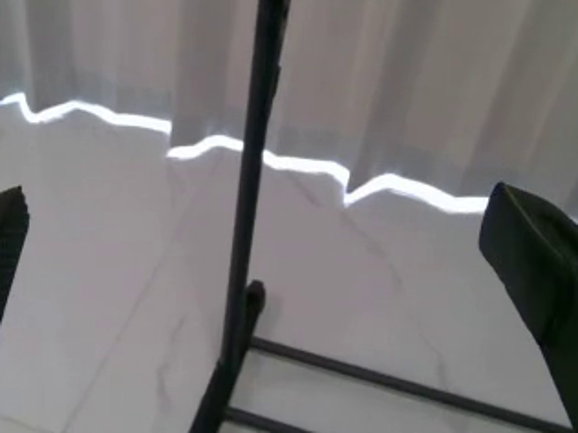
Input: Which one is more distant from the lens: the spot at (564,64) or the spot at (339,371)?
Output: the spot at (564,64)
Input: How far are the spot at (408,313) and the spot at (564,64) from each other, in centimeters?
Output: 58 centimeters
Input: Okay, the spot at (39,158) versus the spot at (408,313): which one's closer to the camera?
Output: the spot at (408,313)
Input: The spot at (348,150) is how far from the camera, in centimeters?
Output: 137 centimeters
